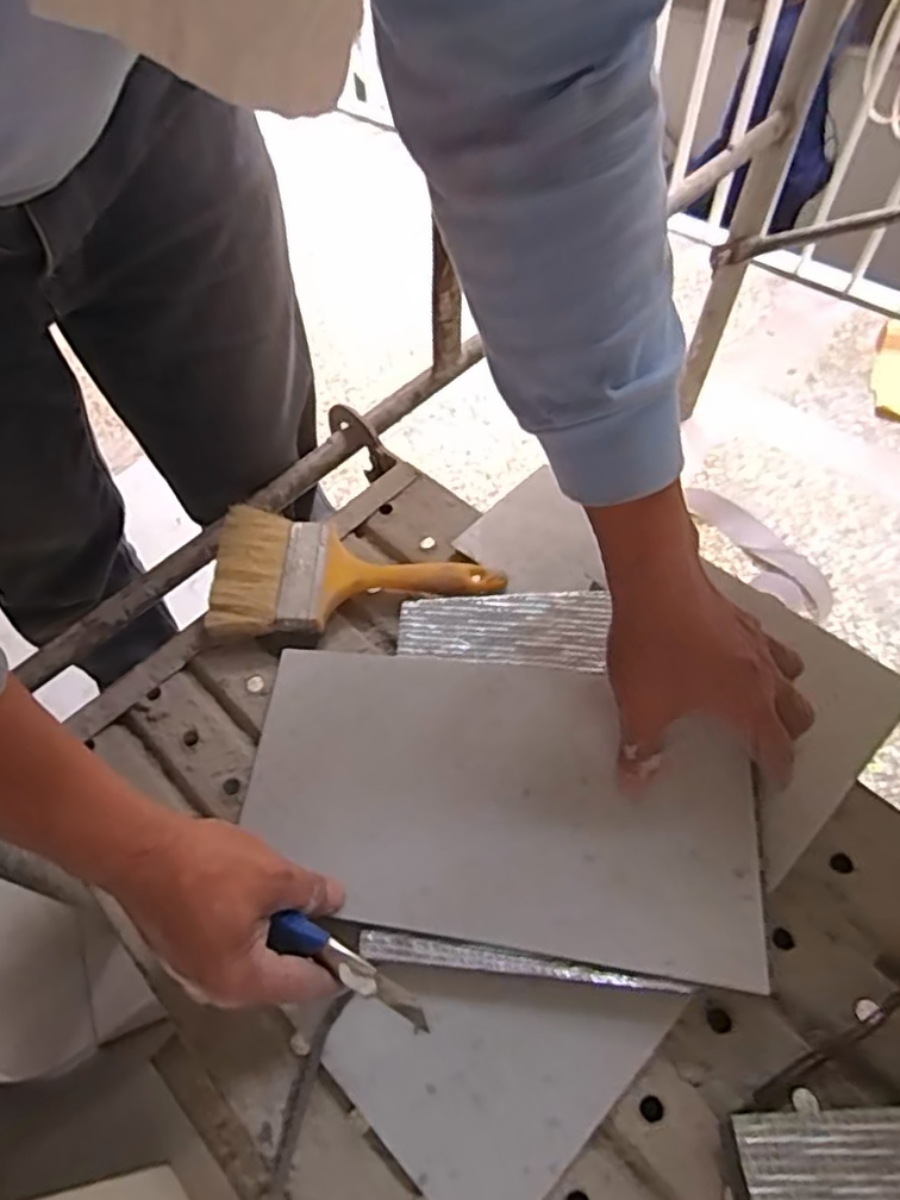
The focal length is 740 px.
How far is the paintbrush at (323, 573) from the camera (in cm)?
55.8
